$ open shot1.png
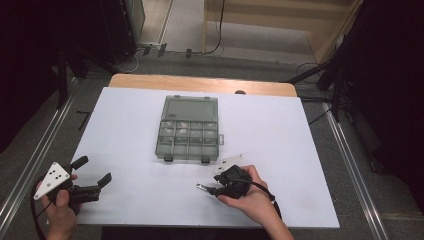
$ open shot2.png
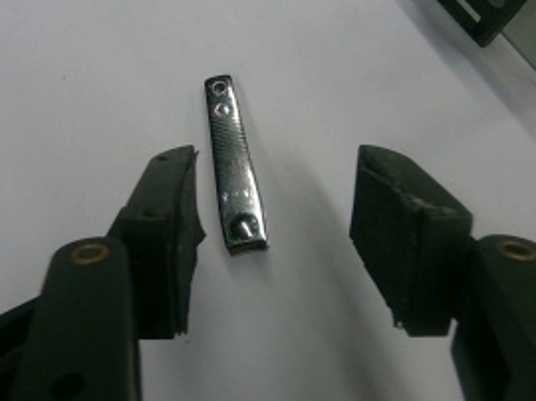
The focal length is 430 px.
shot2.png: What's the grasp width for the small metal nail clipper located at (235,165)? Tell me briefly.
The true width of the small metal nail clipper located at (235,165) is 1.1 cm.
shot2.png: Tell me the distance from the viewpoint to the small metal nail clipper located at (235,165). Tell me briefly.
The small metal nail clipper located at (235,165) sits 12.8 cm from the camera.
